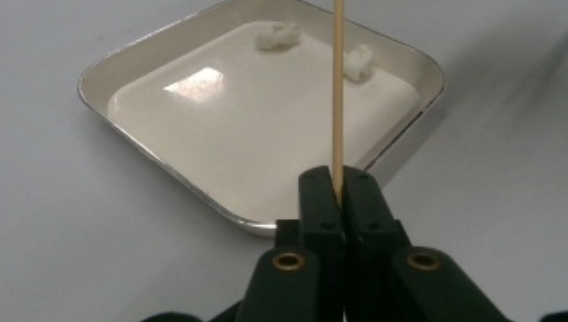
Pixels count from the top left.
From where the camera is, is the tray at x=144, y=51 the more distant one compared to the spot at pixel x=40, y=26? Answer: No
